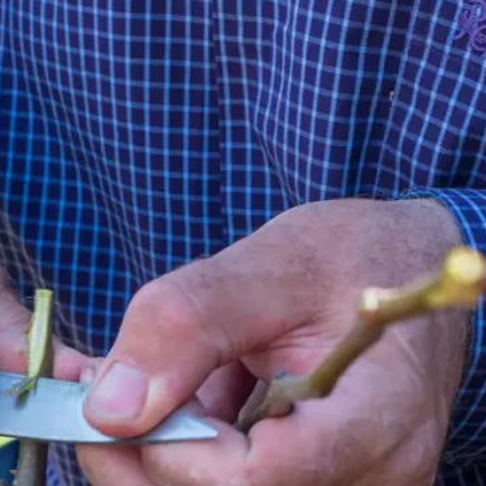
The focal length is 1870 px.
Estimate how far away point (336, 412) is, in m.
0.561
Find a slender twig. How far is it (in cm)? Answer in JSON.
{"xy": [371, 325], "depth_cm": 42.3}
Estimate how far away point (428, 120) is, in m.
0.692
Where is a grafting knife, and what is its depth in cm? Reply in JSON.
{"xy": [59, 412], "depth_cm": 61.4}
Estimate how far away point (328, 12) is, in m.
0.683
